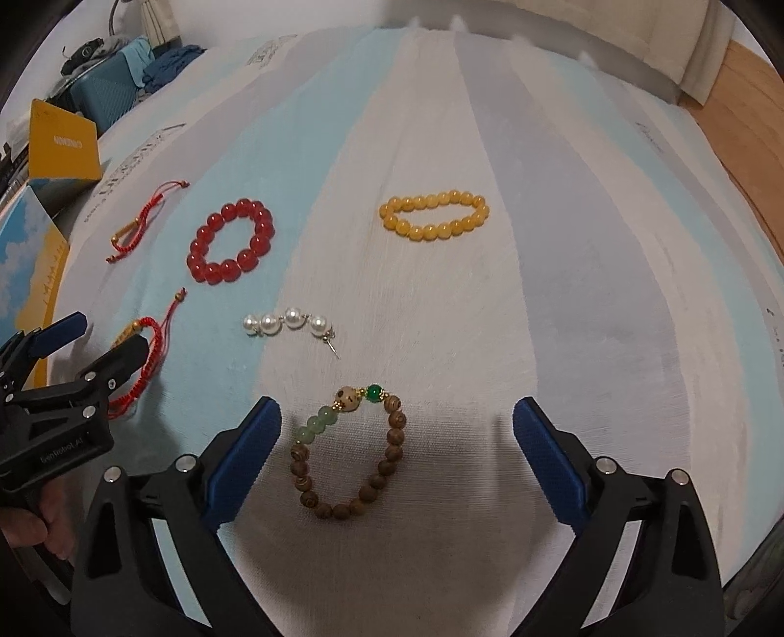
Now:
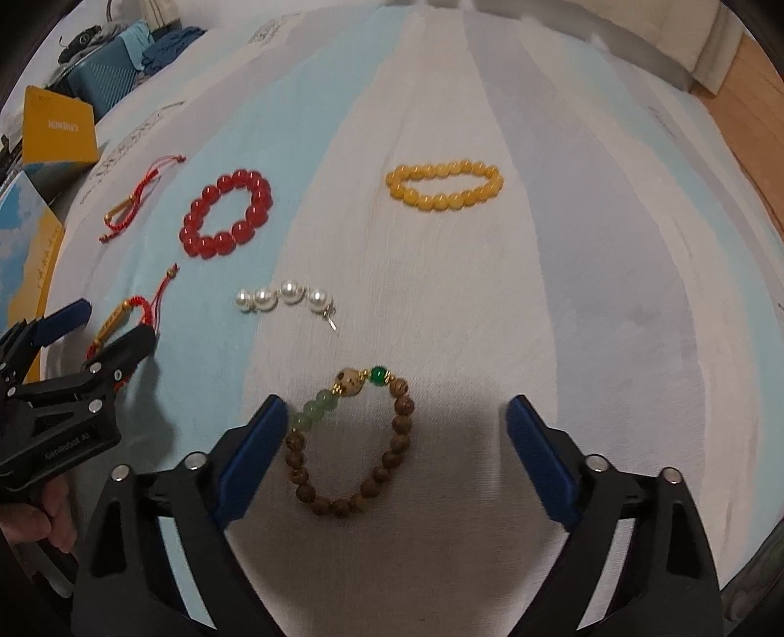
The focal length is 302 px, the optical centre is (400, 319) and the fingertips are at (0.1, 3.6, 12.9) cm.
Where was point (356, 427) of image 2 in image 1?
[354, 439]
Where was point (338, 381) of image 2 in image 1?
[338, 398]
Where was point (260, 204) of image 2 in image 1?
[263, 234]
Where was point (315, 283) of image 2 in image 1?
[316, 310]
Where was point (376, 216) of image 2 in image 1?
[371, 247]
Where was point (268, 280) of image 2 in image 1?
[272, 306]
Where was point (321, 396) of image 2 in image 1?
[322, 412]
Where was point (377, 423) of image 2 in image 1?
[373, 436]
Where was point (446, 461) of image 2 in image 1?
[437, 470]
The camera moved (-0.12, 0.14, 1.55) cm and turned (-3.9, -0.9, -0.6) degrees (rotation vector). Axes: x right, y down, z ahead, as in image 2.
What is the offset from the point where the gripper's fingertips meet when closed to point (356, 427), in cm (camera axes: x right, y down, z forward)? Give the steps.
Match in image 1: (354, 439)
Lens distortion: too large to triangulate
Depth by eye ≈ 12.1 cm
Right of the camera ≈ -1.9 cm
Down from the camera ≈ 4.6 cm
Offset = (right, down, depth) − fingertips = (-1.9, 4.6, 12.1) − (0.1, 3.6, 12.9) = (-2.0, 1.0, -0.8) cm
If I closed now, would that point be between the fingertips? yes
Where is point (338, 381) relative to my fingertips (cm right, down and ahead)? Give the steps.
Match in image 1: (338, 398)
Lens distortion: small
Without the rotation = (338, 398) rotated by (3.9, 0.9, 0.6) degrees = (343, 376)
Shift in x = 343 − 338 = 5 px, too small to triangulate
Depth by eye ≈ 12.4 cm
Right of the camera = (x − centre x) × depth ÷ focal length = (338 − 400) × 12.4 ÷ 302 = -2.5 cm
Down from the camera = (y − centre y) × depth ÷ focal length = (381 − 319) × 12.4 ÷ 302 = 2.5 cm
Offset = (right, down, depth) − fingertips = (-2.5, 2.5, 12.4) − (0.1, 3.6, 12.9) = (-2.6, -1.1, -0.5) cm
If I closed now, would that point be between the fingertips? maybe
